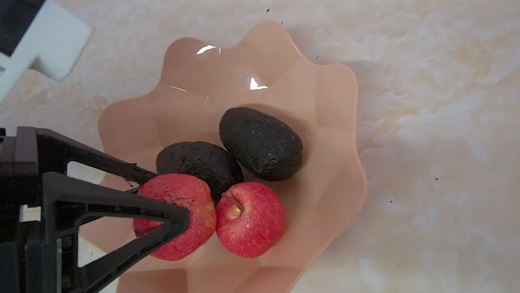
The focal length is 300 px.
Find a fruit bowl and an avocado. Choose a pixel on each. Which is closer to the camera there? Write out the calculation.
Fruit bowl: pixel (258, 74), depth ~ 30.2 cm
Avocado: pixel (261, 141), depth ~ 24.7 cm
Comparison: 24.7 < 30.2
Answer: avocado
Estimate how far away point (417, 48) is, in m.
0.313
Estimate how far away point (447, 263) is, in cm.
23.3
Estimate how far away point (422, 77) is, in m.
0.298
